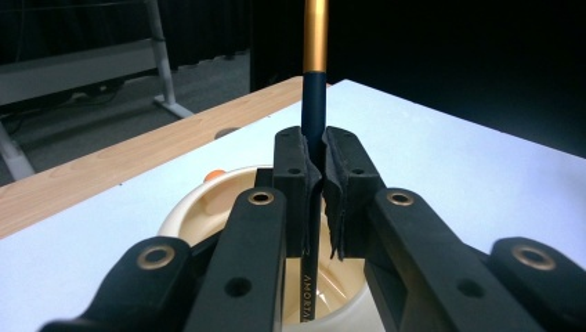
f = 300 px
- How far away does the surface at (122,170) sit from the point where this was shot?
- Close to 32.5cm.
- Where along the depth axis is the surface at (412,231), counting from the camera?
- Maybe 6.4cm.
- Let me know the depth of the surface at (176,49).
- 211.5cm or so.
